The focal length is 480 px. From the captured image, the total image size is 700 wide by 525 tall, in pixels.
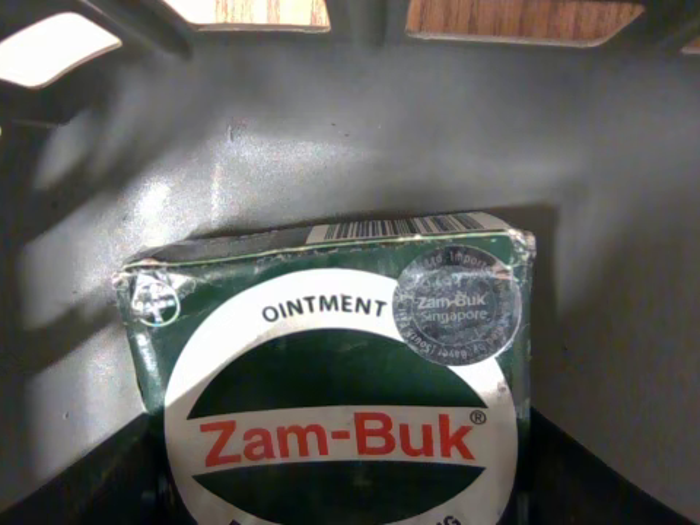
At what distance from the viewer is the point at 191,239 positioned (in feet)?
0.296

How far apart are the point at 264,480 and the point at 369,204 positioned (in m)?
0.051

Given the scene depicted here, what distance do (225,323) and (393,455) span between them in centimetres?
3.2

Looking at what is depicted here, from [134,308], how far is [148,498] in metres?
0.029

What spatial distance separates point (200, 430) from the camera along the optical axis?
0.239ft

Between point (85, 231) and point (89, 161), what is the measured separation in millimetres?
14

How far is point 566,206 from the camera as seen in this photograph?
3.57 inches

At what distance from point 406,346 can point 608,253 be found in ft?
0.161

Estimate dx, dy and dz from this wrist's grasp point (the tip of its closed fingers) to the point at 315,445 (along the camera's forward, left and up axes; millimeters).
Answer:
(-23, 0, 6)

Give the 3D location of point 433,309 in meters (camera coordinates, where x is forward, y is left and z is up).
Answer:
(0.069, -0.012, -0.007)

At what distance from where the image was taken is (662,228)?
0.091 metres

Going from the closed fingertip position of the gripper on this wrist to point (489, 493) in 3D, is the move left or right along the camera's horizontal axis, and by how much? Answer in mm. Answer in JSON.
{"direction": "right", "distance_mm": 26}

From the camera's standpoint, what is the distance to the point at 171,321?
2.78 inches

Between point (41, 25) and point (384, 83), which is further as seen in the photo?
point (384, 83)

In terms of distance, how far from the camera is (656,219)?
91 millimetres

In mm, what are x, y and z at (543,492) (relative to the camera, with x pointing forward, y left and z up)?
(71, -29, -34)

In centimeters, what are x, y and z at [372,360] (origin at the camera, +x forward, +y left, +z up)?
(7.0, -0.3, -1.4)

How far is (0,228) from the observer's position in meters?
0.085

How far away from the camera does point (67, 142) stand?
85 mm

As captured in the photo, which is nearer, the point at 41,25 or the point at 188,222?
the point at 41,25

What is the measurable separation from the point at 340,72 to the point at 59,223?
2.43 inches

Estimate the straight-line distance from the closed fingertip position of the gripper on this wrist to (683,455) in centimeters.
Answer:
7.5

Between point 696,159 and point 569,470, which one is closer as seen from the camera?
point 569,470

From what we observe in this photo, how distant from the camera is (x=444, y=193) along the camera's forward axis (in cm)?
9.1
